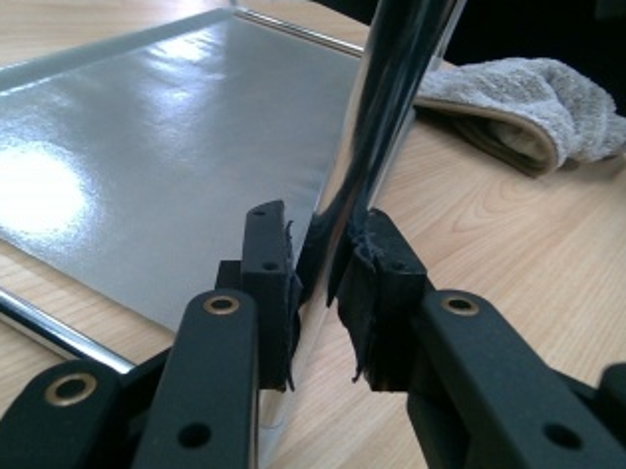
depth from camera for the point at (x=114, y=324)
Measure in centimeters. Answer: About 16.4 cm from the camera.
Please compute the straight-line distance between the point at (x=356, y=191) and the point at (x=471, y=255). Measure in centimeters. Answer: They're about 20.0 cm apart.
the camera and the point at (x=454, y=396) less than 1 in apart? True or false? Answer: False
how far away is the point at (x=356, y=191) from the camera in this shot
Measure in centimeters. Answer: Estimated at 8.5 cm.
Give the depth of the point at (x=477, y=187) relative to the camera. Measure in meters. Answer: The point at (x=477, y=187) sits about 0.331 m away.
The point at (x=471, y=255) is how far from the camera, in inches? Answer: It's roughly 10.4 in from the lens.
